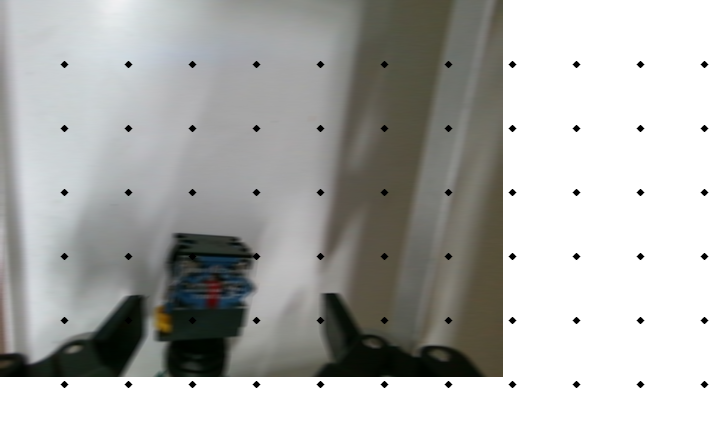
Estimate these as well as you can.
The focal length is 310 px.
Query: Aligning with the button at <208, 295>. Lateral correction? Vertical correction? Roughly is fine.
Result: 1 cm left, 2 cm up.
